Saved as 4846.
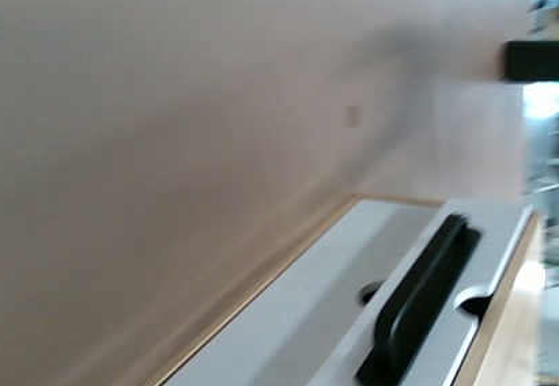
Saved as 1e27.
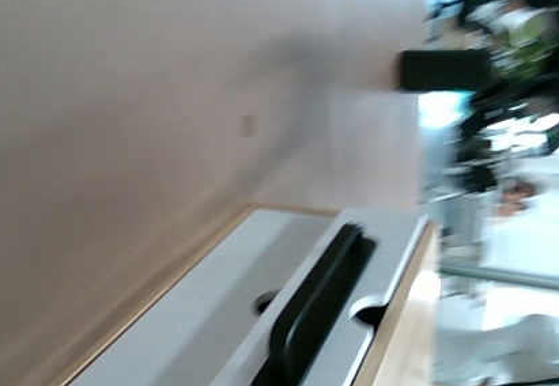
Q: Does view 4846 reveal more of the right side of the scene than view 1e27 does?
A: no
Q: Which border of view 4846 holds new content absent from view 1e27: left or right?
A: left
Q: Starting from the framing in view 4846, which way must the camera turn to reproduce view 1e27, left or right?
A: right
